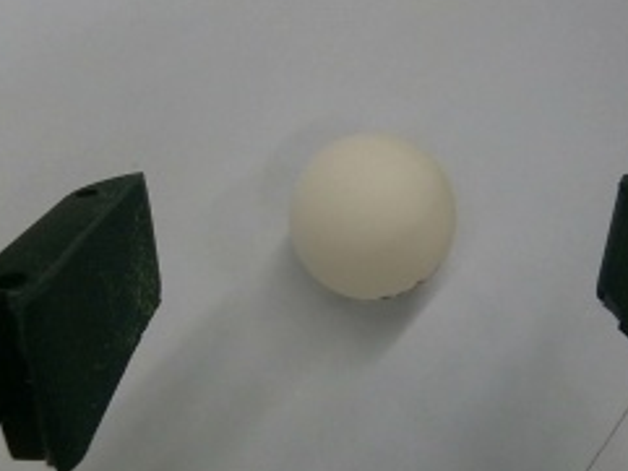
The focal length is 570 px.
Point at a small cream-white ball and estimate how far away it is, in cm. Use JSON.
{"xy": [373, 217], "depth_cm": 12.1}
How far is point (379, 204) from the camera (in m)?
0.12
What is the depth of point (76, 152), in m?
0.15
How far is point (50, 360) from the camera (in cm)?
7.0
